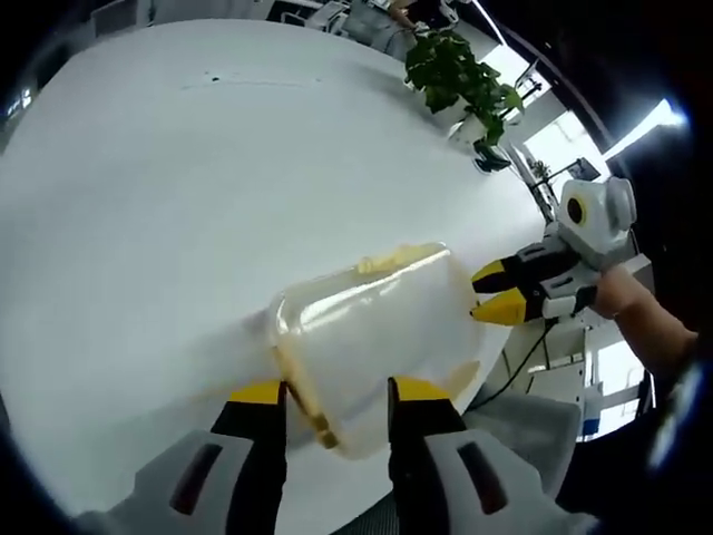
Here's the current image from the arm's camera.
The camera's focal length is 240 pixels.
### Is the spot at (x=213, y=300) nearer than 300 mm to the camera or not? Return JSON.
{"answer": true}

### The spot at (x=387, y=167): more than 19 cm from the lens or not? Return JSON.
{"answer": true}

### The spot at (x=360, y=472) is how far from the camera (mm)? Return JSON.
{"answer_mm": 156}

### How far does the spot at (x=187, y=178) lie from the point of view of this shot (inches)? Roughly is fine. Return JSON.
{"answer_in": 7}

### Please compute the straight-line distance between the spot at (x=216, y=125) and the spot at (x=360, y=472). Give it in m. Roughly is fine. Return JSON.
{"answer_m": 0.40}

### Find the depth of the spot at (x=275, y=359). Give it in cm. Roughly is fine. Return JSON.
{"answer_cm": 16}

